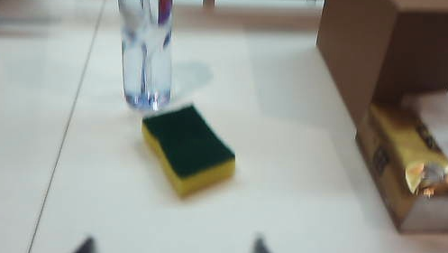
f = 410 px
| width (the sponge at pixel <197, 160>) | 3in |
